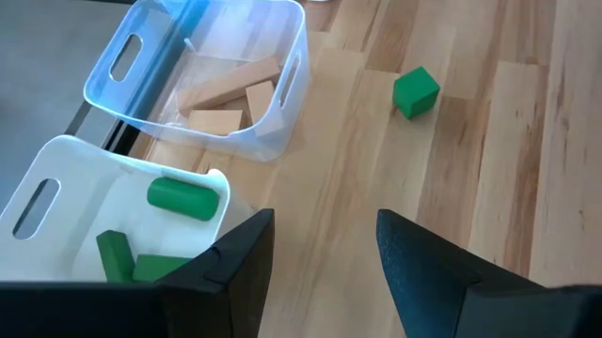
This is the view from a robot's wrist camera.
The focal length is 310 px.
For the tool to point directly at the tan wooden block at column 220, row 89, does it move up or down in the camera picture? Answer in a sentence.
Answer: To line up on the tan wooden block at column 220, row 89, the camera view shows the gripper should go up.
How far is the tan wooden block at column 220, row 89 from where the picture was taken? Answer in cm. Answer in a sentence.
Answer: Looking through the camera, the tan wooden block at column 220, row 89 is about 33 cm away.
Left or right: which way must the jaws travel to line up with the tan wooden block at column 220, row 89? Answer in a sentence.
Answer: With respect to the fingers, the tan wooden block at column 220, row 89 is located on the left.
